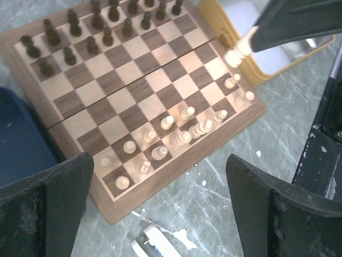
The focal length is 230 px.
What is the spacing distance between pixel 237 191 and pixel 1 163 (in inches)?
11.69

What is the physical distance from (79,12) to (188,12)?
168mm

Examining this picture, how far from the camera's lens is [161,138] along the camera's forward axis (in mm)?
318

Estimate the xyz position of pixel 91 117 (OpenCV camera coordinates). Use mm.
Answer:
(-105, -15, 301)

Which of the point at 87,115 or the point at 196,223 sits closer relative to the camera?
the point at 87,115

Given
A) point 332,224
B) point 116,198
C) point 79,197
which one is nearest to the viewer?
point 332,224

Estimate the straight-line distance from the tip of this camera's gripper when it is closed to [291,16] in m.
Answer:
0.145

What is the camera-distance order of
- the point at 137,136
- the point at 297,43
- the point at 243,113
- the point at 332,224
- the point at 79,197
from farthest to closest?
the point at 297,43 > the point at 243,113 > the point at 137,136 > the point at 79,197 > the point at 332,224

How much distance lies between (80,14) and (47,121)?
0.537ft

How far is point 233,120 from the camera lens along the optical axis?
351 millimetres

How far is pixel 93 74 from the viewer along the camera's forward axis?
315 mm

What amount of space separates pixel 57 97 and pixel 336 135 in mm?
459

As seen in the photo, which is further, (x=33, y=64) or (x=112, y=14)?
(x=112, y=14)

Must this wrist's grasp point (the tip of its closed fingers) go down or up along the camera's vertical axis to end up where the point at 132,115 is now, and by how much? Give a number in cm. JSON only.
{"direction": "up", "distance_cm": 3.6}

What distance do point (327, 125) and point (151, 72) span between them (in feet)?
1.072

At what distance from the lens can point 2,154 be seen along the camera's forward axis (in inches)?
11.30

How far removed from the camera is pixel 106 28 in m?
0.306

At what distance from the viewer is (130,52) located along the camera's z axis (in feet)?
1.099

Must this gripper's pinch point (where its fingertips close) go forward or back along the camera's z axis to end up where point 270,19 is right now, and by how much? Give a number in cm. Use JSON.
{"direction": "forward", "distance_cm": 3.0}

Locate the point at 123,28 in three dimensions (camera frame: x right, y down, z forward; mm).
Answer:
(-68, -142, 329)

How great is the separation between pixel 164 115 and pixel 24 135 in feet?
0.612

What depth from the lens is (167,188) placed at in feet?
1.082

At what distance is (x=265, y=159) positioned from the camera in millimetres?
377

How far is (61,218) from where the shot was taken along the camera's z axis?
4.14 inches

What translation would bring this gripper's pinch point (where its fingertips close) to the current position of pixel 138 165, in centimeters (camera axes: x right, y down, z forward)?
(-3.4, 3.0, 15.2)

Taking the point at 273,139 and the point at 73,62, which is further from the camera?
the point at 273,139

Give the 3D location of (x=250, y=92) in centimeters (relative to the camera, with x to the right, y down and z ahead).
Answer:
(11.6, -5.4, 33.9)
